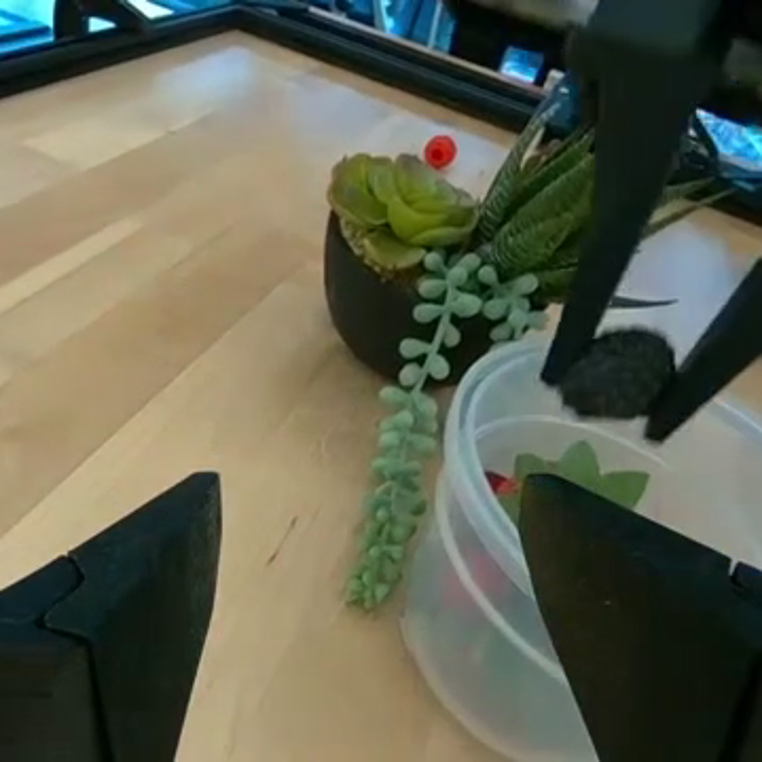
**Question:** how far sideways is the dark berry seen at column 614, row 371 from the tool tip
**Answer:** 6.6 cm to the right

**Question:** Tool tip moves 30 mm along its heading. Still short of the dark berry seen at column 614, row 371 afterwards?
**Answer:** yes

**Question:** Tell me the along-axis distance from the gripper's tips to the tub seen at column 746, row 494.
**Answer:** approx. 7.7 cm

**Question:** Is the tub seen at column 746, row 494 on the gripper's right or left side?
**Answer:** right

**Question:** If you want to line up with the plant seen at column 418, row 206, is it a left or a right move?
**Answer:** right

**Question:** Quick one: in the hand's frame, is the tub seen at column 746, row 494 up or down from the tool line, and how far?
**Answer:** 3.9 cm down

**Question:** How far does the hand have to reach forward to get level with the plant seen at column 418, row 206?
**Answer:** approx. 18.5 cm

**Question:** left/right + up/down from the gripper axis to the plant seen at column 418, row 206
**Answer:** 3.7 cm to the right, 3.1 cm up

